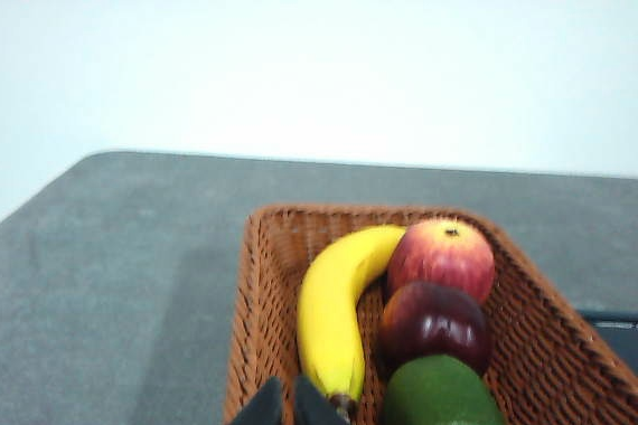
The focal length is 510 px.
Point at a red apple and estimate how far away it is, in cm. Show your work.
Position in the image: (442, 257)
Opposite edges: (394, 252), (494, 265)
Apparent size = √((494 - 394)² + (265 - 252)²) = 101 px
Actual size ≈ 6.6 cm
Distance = focal length × actual size / apparent size = 510 × 6.6 / 101 = 33.3 cm
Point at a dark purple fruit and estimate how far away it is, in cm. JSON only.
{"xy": [435, 322], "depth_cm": 28.1}
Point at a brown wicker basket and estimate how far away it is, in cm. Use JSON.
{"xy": [549, 324], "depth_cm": 29.9}
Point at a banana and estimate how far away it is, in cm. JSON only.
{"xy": [332, 308], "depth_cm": 30.8}
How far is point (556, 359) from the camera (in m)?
0.284
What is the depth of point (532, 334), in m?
0.308
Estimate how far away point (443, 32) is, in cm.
64.7
